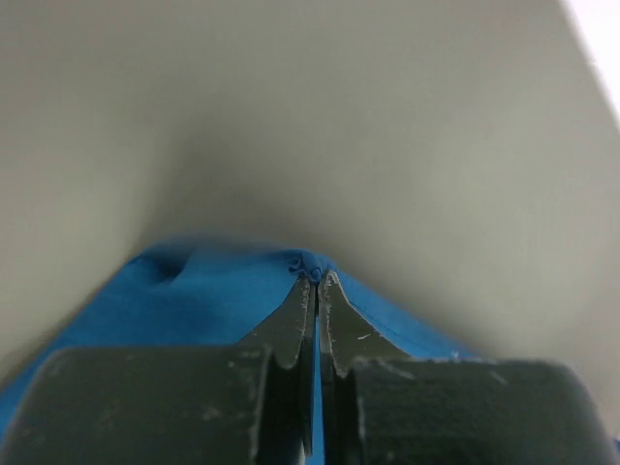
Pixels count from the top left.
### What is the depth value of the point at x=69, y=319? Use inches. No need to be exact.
The camera is 9 inches from the point at x=69, y=319.

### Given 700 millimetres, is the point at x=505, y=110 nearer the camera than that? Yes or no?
yes

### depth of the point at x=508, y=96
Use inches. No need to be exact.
That's 14 inches.

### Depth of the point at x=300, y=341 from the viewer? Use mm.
I'd estimate 83 millimetres.

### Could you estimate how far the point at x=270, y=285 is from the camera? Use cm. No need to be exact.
That's 27 centimetres.

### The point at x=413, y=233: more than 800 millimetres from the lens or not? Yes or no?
no

